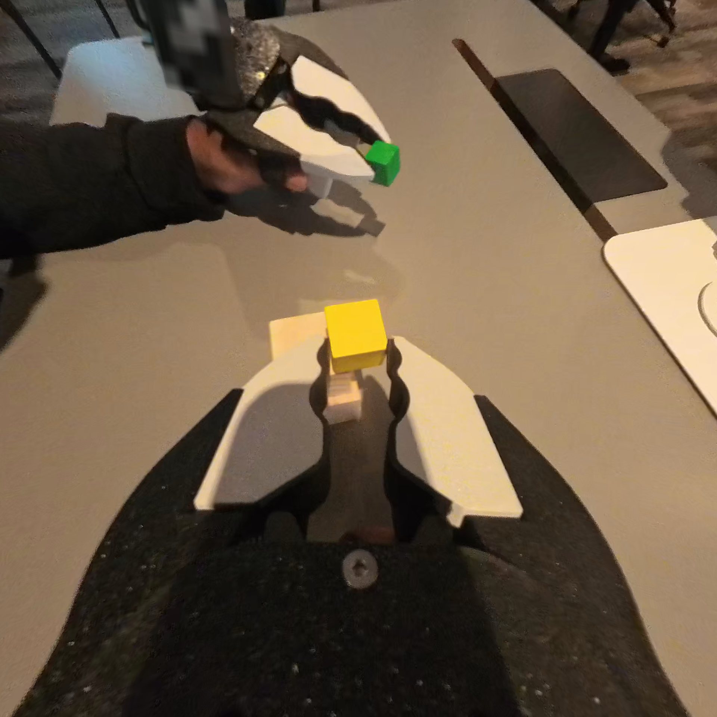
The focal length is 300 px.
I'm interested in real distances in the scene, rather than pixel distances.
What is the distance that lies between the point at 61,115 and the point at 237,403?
1.937ft

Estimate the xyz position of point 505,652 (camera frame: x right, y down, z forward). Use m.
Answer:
(0.020, 0.040, 0.041)

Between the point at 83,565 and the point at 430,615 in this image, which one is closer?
the point at 430,615

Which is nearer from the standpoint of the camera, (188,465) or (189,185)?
(188,465)

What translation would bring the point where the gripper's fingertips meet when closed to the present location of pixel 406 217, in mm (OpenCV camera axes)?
(52, -140, 177)

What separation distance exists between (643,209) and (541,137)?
0.15 meters

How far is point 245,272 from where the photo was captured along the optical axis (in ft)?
0.96

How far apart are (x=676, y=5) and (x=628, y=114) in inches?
138.54

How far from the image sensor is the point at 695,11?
2168 mm

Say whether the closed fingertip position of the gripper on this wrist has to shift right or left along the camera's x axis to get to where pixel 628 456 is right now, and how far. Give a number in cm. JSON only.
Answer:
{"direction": "right", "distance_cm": 19.9}

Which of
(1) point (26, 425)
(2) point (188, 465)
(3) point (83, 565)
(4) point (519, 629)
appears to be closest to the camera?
(4) point (519, 629)

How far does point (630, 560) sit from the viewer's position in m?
0.20

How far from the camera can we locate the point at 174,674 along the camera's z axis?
38 mm

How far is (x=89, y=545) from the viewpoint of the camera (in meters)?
0.20

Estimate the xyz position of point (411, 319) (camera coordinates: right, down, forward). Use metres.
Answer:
(0.047, -0.035, 0.270)

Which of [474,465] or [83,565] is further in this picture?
[83,565]

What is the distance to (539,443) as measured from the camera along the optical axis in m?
0.23

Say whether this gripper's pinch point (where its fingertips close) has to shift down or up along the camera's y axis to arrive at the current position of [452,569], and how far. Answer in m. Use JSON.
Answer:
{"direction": "down", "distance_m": 0.045}

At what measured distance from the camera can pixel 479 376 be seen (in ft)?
0.81

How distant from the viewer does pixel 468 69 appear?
433 millimetres

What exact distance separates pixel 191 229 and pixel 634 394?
0.44 meters

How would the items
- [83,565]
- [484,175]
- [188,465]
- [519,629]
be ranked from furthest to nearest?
[484,175] → [83,565] → [188,465] → [519,629]

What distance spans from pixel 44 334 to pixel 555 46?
0.76 m

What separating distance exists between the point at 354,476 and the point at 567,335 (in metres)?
0.22

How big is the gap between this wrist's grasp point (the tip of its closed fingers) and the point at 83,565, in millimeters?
239

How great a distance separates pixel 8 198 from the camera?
264 millimetres

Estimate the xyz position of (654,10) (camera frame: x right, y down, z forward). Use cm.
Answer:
(213.7, -251.5, 217.2)
